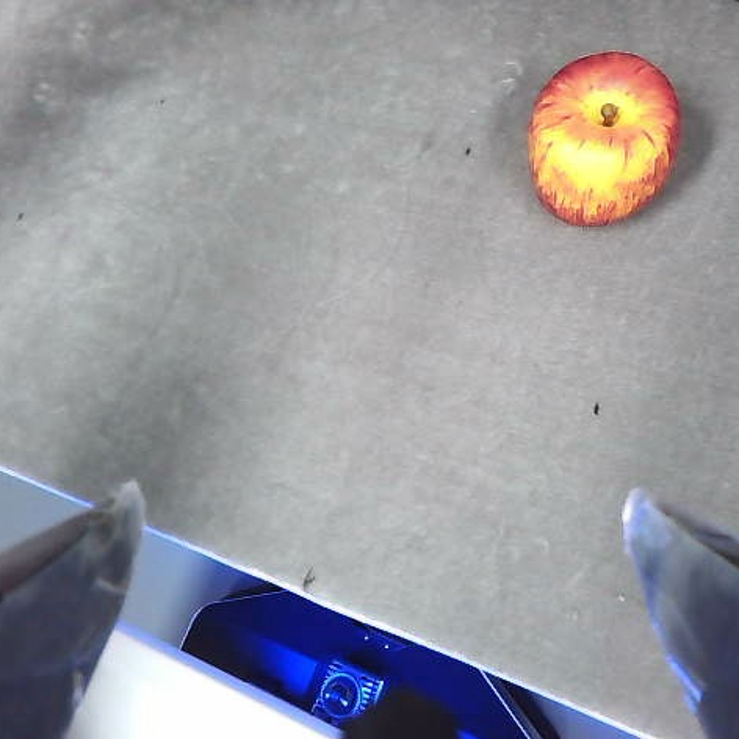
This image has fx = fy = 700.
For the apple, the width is 6.5 centimetres.
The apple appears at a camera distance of 31.5 centimetres.
